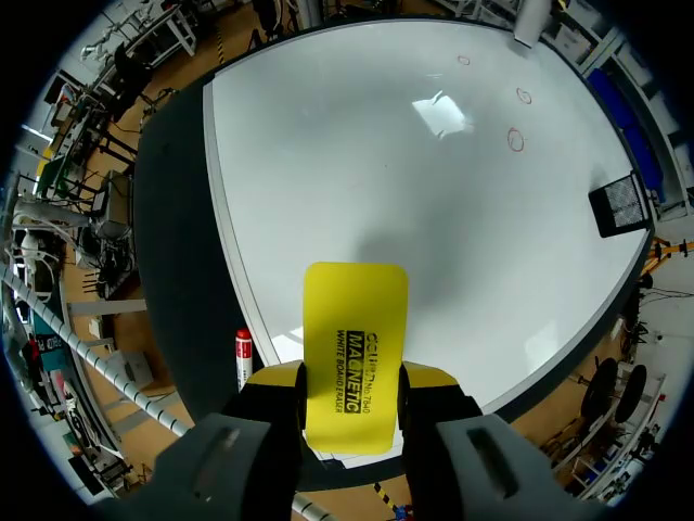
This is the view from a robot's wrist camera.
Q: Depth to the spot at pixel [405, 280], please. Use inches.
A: 3.8 in from the camera.
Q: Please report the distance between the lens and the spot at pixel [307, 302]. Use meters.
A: Its depth is about 0.096 m.
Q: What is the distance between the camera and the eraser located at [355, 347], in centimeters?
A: It's 9.3 cm away.
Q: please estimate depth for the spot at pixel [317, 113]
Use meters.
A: 0.208 m, roughly.
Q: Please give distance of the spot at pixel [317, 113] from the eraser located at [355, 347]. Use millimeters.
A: That's roughly 235 mm.
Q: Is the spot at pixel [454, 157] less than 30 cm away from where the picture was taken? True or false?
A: true
